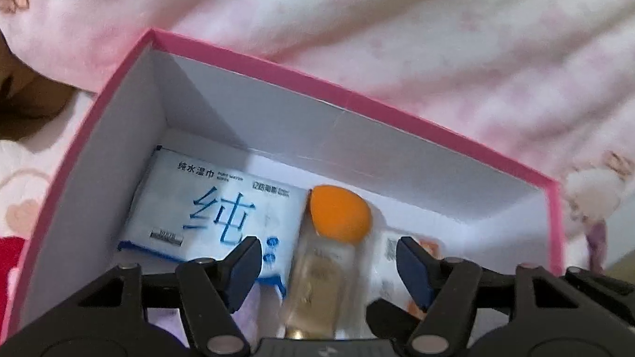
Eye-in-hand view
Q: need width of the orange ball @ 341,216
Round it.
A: 4 cm.
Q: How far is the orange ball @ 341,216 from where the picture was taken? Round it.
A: 23 cm.
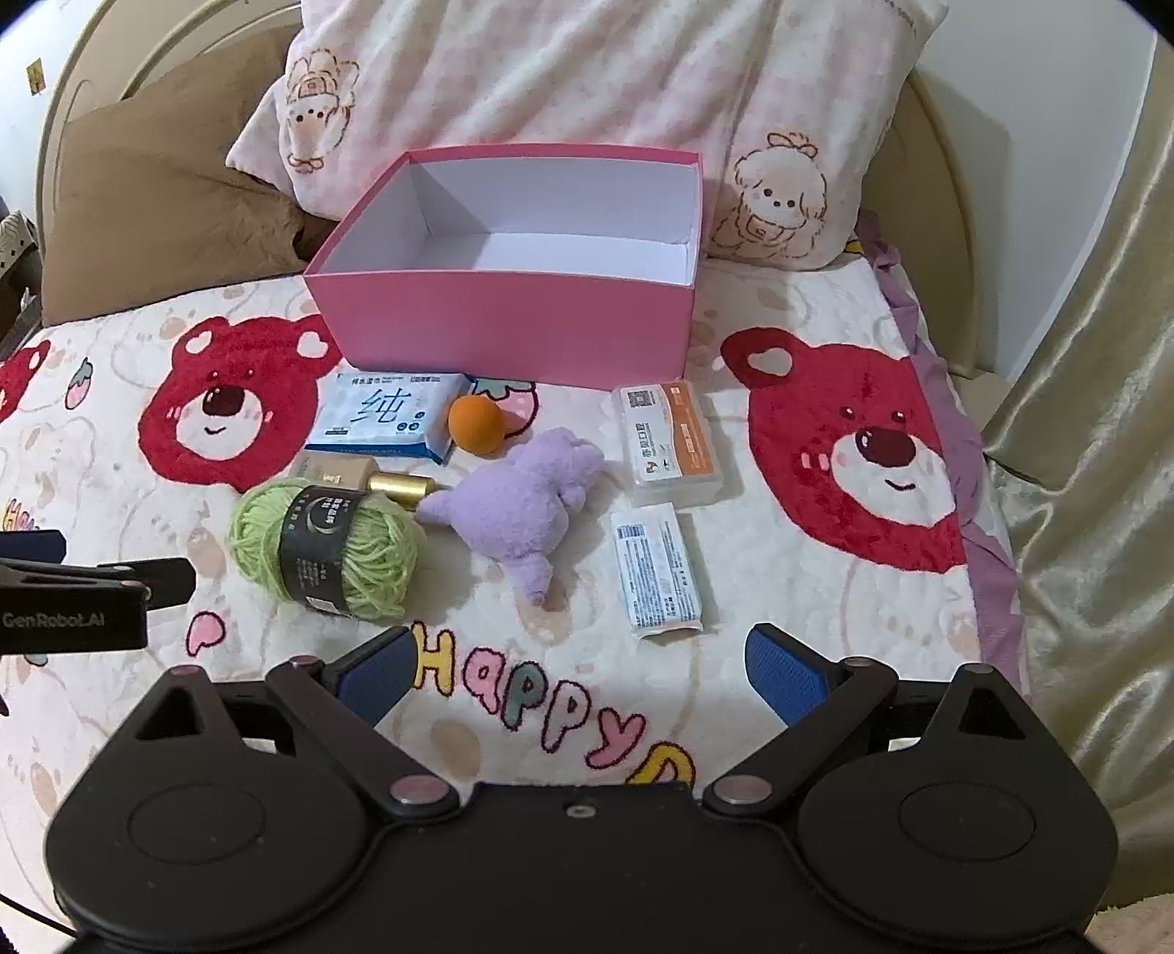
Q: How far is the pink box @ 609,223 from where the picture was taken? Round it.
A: 48 cm.
